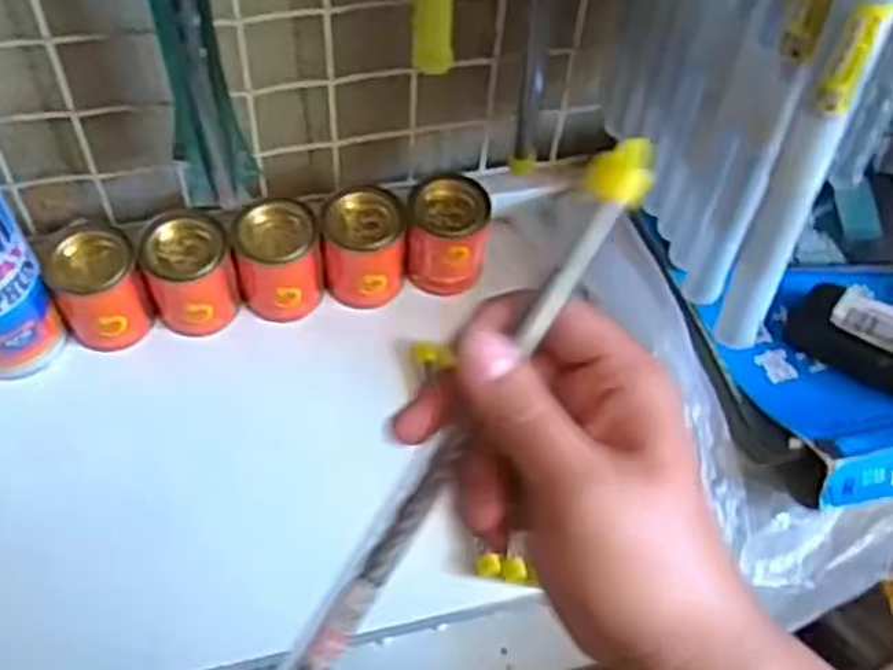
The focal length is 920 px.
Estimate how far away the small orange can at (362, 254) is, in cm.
62.0
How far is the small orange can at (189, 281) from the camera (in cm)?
59.9
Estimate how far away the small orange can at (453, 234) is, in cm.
62.2
